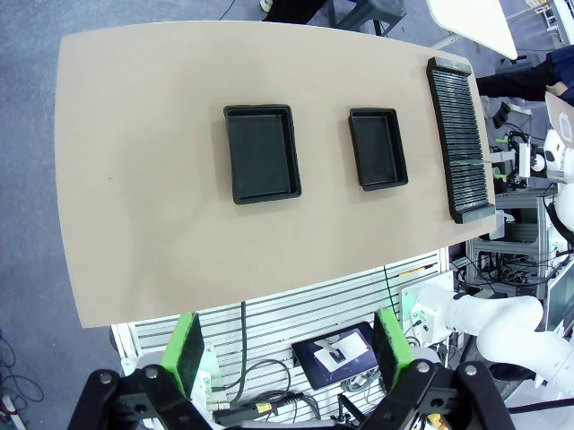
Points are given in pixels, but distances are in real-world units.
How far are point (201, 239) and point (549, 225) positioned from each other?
1.881 m

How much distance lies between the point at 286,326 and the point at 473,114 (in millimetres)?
852

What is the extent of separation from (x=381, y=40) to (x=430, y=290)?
0.765 meters

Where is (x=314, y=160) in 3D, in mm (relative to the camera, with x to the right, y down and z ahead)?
(59, -125, 685)

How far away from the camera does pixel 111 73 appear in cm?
52.3

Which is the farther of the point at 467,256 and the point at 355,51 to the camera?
the point at 467,256

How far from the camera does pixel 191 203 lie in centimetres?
59.4

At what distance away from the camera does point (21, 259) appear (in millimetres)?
1135

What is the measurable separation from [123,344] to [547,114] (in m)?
4.430

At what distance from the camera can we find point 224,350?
29.80 inches

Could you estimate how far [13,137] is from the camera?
3.588 ft

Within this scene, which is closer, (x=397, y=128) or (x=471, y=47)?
(x=397, y=128)

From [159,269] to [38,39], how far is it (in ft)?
4.972

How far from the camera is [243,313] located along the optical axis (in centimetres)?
74.2

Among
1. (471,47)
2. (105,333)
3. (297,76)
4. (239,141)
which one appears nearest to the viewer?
(239,141)

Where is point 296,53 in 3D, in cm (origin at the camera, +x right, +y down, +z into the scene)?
(2.1, -37.4, 66.3)

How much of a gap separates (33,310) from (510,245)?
104.51 inches

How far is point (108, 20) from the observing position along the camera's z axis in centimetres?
122.3

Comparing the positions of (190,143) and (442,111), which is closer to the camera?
(190,143)

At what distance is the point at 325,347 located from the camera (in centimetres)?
81.7

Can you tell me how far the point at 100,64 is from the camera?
0.512 m

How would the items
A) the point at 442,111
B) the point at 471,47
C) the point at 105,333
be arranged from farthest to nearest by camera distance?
1. the point at 471,47
2. the point at 105,333
3. the point at 442,111

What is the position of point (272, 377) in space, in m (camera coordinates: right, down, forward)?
(-0.040, 0.433, 0.810)
